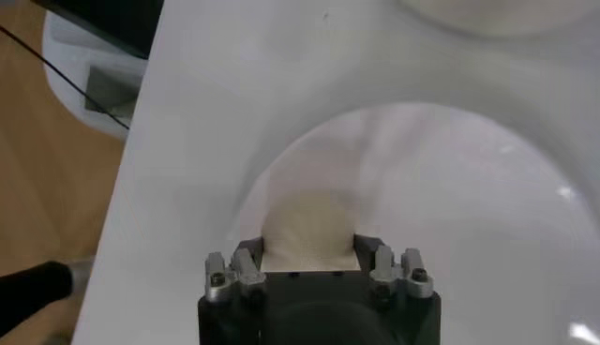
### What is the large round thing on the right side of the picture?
a white plate

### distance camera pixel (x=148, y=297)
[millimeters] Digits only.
282

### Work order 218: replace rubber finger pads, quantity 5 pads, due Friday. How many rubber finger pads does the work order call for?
The work order calls for 5 pads.

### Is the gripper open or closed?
partly open, around a pale object

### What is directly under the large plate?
a white table

